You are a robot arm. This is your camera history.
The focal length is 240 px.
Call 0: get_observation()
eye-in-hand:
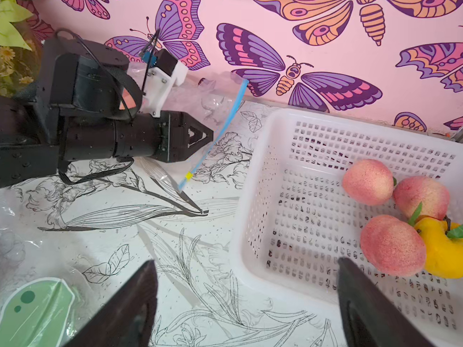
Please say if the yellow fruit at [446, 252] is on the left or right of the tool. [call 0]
right

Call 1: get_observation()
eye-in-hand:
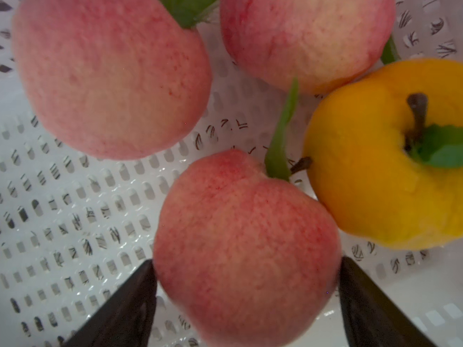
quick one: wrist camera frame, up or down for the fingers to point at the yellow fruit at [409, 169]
up

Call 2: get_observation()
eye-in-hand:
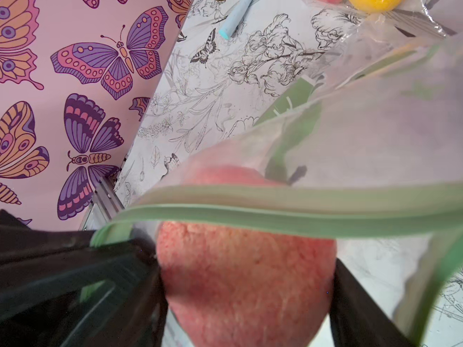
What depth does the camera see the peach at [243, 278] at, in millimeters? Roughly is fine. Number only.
73

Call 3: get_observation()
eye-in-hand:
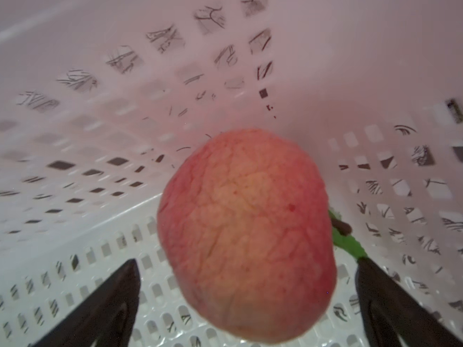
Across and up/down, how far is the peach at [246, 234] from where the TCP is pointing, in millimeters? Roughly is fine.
1 to the left; 33 up

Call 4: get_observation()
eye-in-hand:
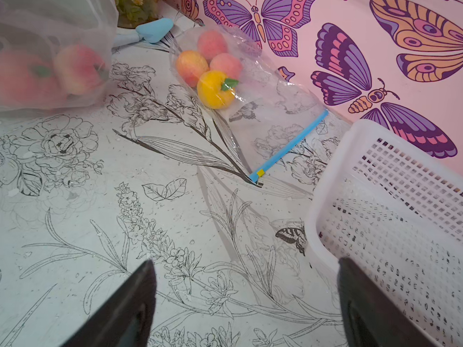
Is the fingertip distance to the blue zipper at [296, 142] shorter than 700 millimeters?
Yes

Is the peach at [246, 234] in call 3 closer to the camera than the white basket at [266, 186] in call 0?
Yes

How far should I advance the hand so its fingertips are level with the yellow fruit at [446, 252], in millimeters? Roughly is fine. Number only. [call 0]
151

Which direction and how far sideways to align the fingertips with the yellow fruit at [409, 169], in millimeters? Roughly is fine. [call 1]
53 to the right

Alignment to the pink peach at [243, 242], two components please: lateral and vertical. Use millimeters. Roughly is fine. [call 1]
2 to the left; 28 up

